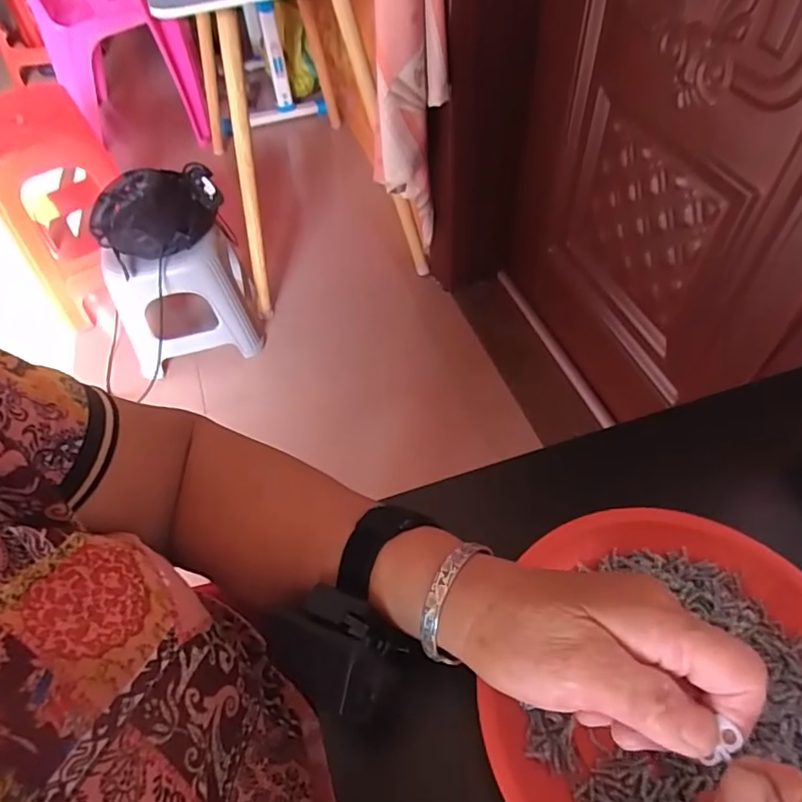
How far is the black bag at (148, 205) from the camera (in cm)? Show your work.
Opposite edges: (90, 213), (218, 212)
True size ≈ 27.7 cm
Size in the image = sqrt((218 - 90)^2 + (213 - 212)^2) = 128 px
Focal length ≈ 560 px
Depth = focal length * true size / size in the image = 560 * 27.7 / 128 = 121.2 cm
